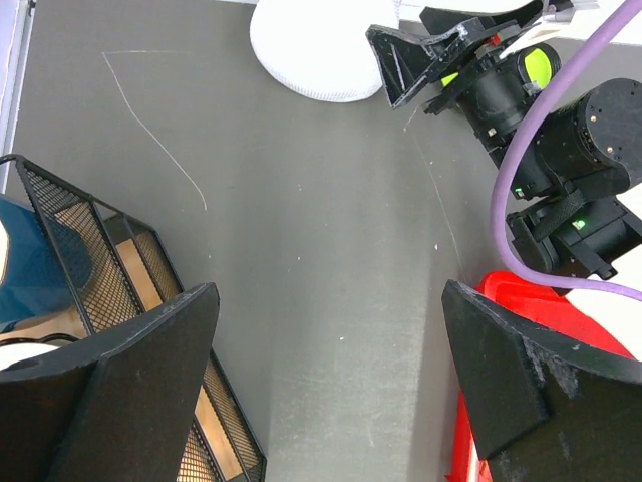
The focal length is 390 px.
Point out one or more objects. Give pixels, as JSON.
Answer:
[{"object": "black wire rack", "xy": [90, 251]}]

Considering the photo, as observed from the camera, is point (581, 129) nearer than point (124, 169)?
Yes

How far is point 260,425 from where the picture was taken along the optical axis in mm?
444

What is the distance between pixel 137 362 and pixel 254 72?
0.47m

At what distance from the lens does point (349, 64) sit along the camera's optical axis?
0.41 m

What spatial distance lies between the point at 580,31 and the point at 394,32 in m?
0.37

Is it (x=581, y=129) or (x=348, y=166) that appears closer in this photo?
(x=581, y=129)

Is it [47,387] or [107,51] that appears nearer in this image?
[47,387]

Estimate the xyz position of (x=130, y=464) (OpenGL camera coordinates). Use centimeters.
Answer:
(-4.4, -5.0, -8.7)

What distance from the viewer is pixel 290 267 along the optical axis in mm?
468

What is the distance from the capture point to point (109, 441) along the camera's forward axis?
0.08m

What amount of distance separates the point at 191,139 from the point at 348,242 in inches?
9.08

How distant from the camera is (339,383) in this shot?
0.46m

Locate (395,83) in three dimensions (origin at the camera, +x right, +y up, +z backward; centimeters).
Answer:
(6.3, 14.2, -35.2)

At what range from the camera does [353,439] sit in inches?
17.67

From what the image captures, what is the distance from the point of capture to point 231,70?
0.49 meters

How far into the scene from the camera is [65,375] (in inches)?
2.59

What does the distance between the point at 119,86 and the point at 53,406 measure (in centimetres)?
51.7
